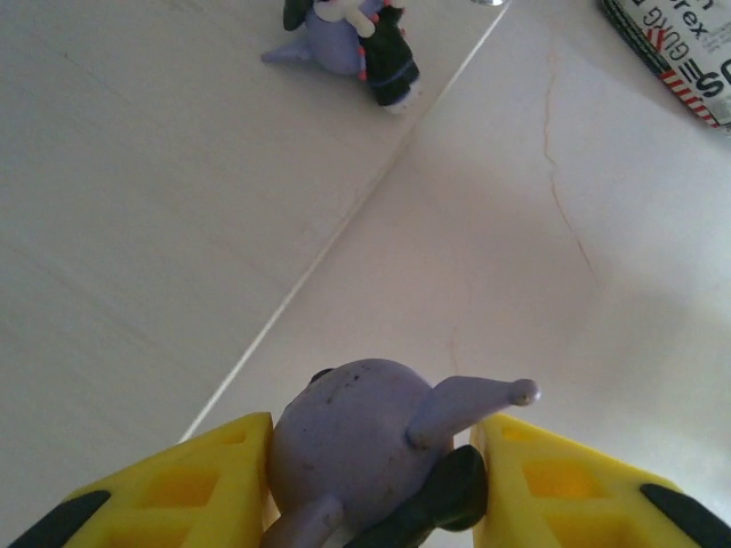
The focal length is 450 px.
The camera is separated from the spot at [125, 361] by 14.3 cm.
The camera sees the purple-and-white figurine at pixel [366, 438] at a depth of 7.4 cm.
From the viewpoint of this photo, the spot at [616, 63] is 32.1 cm away.
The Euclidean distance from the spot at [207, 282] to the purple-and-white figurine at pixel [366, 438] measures 10.1 cm.
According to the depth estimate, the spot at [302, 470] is 7.4 cm from the camera.
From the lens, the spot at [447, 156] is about 26.8 cm away.
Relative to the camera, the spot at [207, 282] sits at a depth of 15.5 cm.
